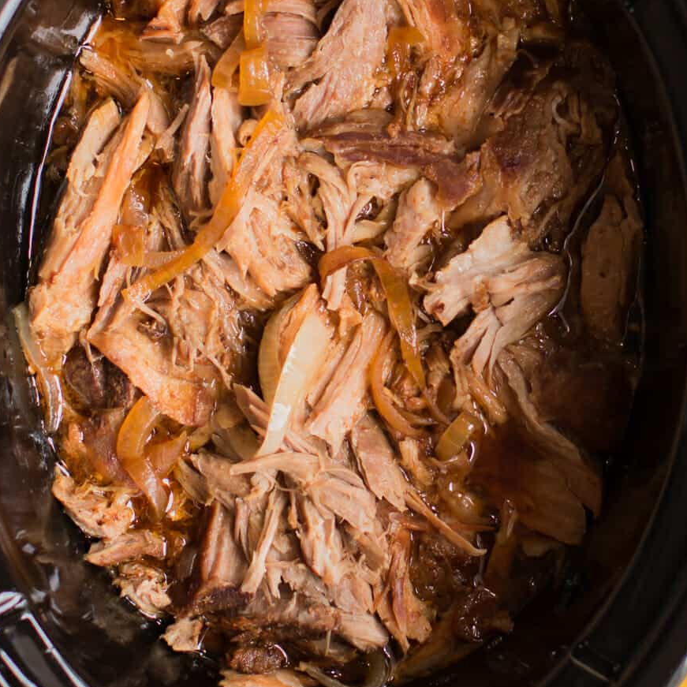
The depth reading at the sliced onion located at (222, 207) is 49 cm.
